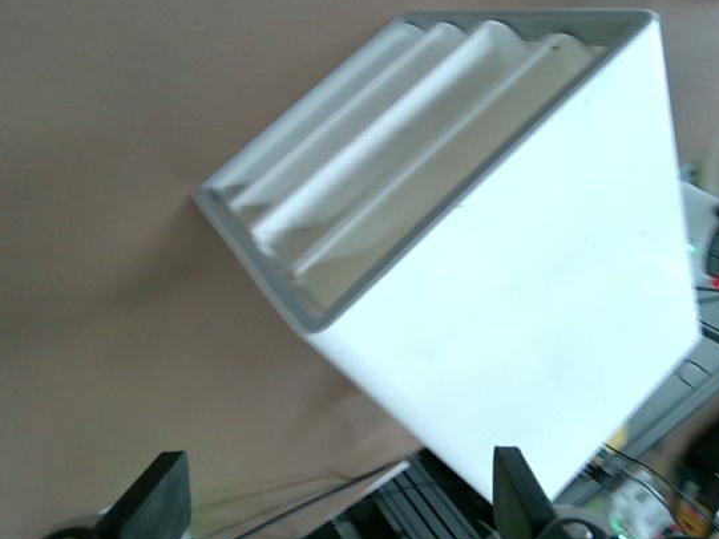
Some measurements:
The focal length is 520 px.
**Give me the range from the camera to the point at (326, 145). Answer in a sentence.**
The distance from the camera to the point at (326, 145) is 441 mm.

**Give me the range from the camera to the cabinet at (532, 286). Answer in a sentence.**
The distance from the camera to the cabinet at (532, 286) is 334 mm.

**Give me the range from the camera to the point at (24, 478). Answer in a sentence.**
The distance from the camera to the point at (24, 478) is 526 mm.

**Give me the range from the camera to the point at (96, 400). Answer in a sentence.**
The distance from the camera to the point at (96, 400) is 530 mm.

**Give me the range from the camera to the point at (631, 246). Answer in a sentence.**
The distance from the camera to the point at (631, 246) is 373 mm.

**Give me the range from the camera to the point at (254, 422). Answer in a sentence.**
The distance from the camera to the point at (254, 422) is 638 mm.

